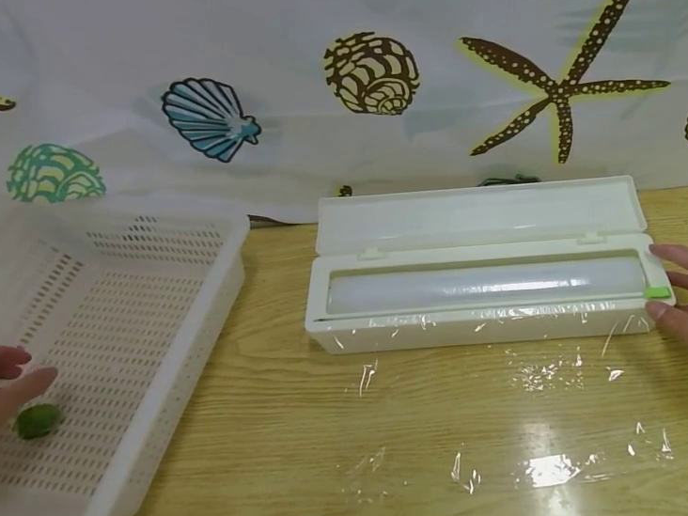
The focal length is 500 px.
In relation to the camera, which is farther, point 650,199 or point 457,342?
point 650,199

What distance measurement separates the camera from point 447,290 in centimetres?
47.2

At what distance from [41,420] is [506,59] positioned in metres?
0.572

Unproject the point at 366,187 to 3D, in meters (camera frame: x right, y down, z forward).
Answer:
(0.028, -0.094, 0.607)

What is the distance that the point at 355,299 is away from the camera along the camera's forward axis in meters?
0.495

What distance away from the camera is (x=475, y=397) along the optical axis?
47.6 cm

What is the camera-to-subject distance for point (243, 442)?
51.0 cm

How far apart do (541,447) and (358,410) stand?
0.579 feet

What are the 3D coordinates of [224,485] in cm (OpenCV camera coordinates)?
(-10.2, 22.5, 48.7)

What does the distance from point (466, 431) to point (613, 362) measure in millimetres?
164

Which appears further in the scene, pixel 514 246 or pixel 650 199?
pixel 650 199

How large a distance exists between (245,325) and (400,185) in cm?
24.6

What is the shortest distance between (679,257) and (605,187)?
0.370 ft

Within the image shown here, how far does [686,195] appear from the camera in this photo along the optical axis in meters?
0.552

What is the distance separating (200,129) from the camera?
0.541 m

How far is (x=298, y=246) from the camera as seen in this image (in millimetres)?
640

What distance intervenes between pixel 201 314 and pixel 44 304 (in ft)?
0.832

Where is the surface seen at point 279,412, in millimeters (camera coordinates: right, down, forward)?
(-60, 167, 518)

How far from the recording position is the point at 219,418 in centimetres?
53.0

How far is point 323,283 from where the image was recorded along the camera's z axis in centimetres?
50.1
